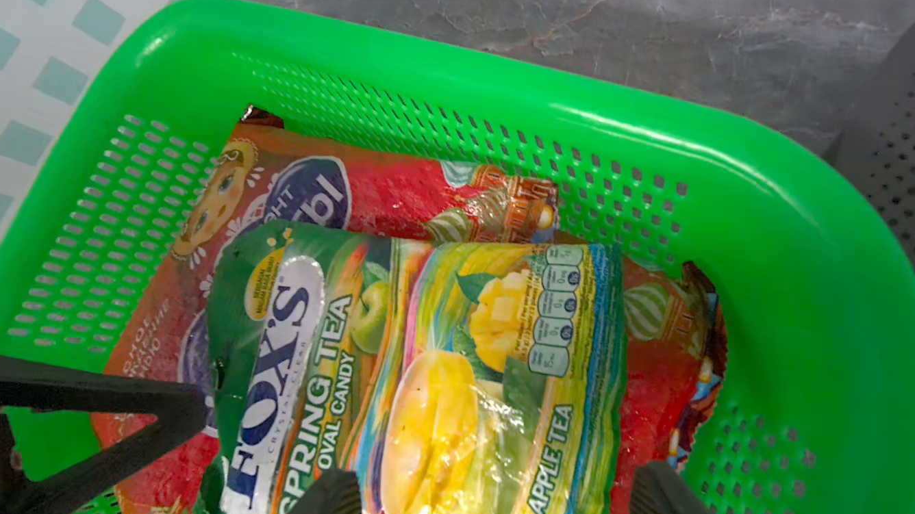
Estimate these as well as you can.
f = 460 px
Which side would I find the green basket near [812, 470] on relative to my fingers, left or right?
right
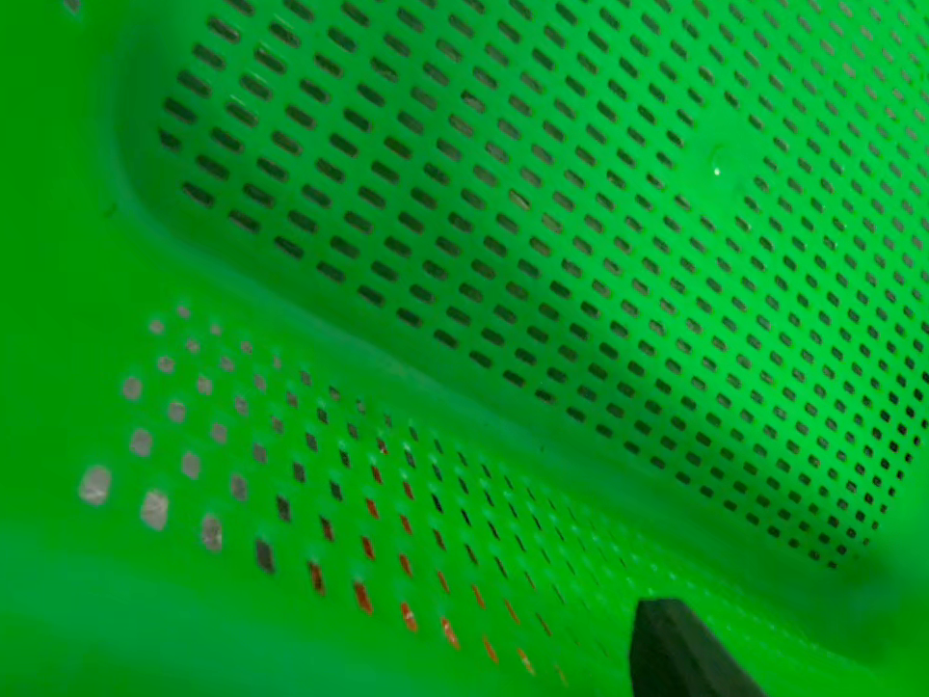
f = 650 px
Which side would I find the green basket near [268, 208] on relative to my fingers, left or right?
left
